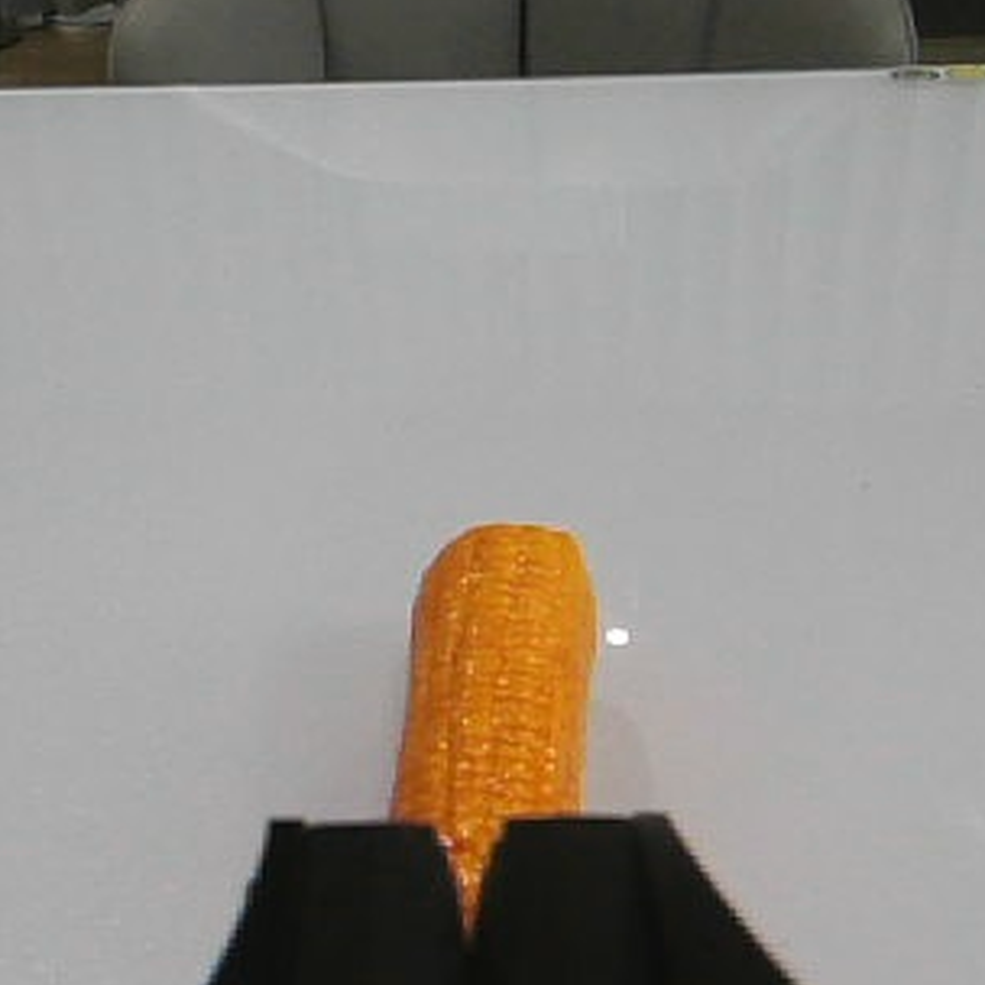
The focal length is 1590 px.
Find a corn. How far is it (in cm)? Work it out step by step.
Position in the image: (500, 659)
Opposite edges: (407, 714), (588, 734)
Span in pixels = √((588 - 407)² + (734 - 714)²) = 182 px
Real span ≈ 3.9 cm
Distance from the camera = focal length × real span / span in pixels = 1590 × 3.9 / 182 = 34.1 cm
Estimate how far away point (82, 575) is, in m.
0.456
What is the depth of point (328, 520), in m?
0.479
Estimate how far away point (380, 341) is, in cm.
58.6
